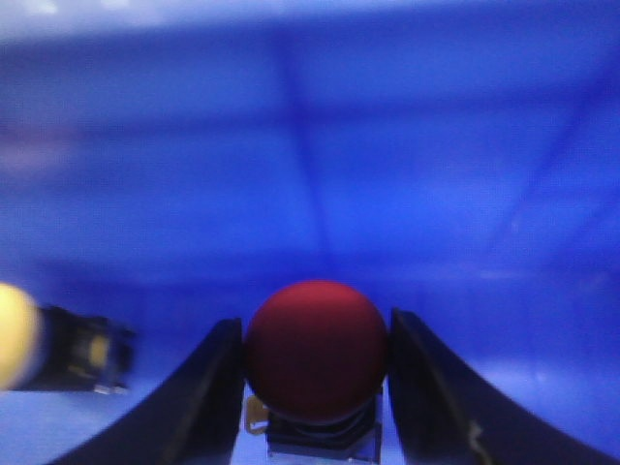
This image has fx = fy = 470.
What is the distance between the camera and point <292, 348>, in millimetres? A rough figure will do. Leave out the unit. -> 113
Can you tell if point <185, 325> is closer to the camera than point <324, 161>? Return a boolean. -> False
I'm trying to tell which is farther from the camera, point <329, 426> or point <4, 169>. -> point <4, 169>
